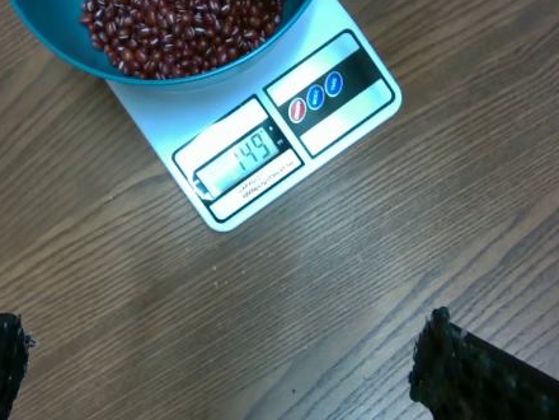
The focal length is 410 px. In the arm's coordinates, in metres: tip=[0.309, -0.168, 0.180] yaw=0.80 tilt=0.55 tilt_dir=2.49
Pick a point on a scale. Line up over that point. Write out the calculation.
Scale: at (329, 77)
Spot straight below the gripper: (246, 265)
Error right in the image ≈ 0.053 m
Error up in the image ≈ 0.122 m
Image right, in the arm's axes = (cos(yaw), sin(yaw)) = (cos(0.80), sin(0.80)) = (0.697, 0.717)
Image up, in the arm's axes = (-sin(yaw), cos(yaw)) = (-0.717, 0.697)
Move = error right · image right + error up · image up = 0.053 · (0.697, 0.717) + 0.122 · (-0.717, 0.697) = (-0.051, 0.123) m
Goal = tip + move = (0.309, -0.168) + (-0.051, 0.123) = (0.258, -0.045) m
Distance to move = √((-0.051)² + 0.123²) = 0.133 m
Already lined up (within 0.02 m)? 0.133 ≥ 0.02, so no
